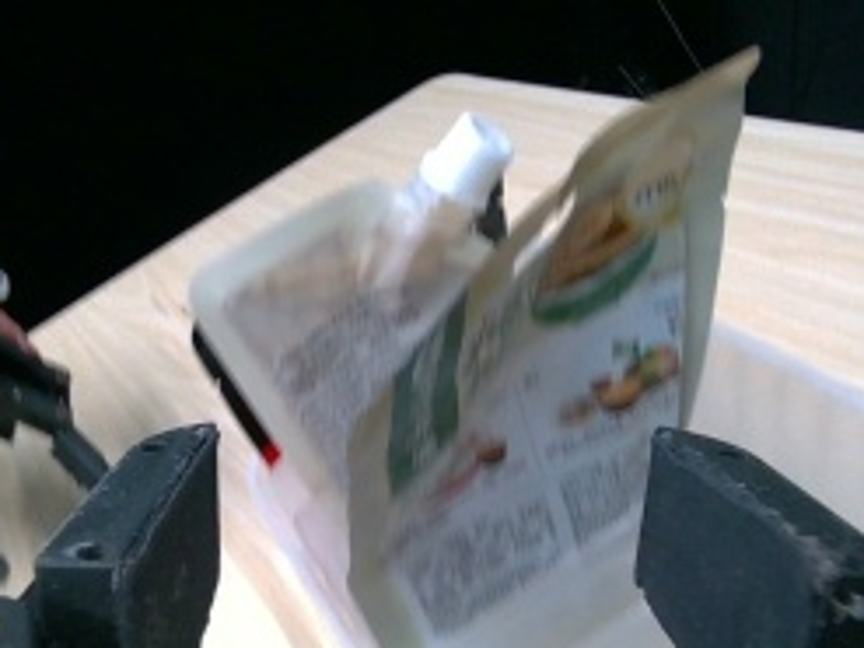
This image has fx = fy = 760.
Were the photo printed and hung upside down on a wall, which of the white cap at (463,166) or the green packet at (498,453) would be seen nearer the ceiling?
The green packet.
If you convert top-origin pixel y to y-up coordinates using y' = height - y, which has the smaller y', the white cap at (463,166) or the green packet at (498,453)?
The green packet.
